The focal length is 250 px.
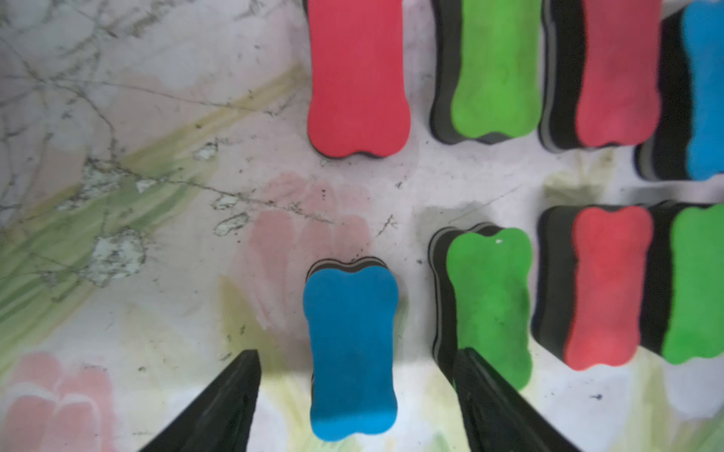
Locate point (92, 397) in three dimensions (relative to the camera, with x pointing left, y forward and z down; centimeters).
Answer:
(11.7, 11.3, 7.4)

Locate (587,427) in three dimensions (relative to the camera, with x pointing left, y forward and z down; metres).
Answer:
(-0.133, 0.146, 0.112)

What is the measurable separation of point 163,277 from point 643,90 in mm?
216

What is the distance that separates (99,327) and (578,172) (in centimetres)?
23.4

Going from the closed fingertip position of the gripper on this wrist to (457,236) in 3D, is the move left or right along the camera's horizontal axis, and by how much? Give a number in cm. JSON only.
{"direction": "right", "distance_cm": 4.2}

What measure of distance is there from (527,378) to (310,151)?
0.450ft

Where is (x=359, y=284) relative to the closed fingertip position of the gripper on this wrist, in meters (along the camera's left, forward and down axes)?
(-0.001, 0.005, -0.027)

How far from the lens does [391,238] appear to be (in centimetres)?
12.0

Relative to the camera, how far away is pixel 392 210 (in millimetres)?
119

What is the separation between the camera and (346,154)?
0.308 feet

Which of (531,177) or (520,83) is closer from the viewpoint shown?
(520,83)

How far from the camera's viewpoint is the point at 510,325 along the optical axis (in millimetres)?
111

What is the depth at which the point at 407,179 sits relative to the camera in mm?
118

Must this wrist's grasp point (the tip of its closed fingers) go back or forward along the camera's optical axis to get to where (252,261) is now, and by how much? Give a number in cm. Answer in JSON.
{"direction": "forward", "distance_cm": 1.9}

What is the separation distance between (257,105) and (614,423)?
0.824ft

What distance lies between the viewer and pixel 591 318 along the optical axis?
116mm

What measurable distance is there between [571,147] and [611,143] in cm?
1.6

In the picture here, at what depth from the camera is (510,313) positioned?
111mm

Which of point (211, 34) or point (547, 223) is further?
point (547, 223)

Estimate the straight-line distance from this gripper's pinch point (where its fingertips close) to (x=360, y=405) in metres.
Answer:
0.026

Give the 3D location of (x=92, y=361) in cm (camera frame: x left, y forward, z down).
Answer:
(11.6, 11.1, 5.8)

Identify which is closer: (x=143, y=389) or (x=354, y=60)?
(x=354, y=60)

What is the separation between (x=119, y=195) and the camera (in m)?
0.105

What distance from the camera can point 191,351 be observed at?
0.115 metres

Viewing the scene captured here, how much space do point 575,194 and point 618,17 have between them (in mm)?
70
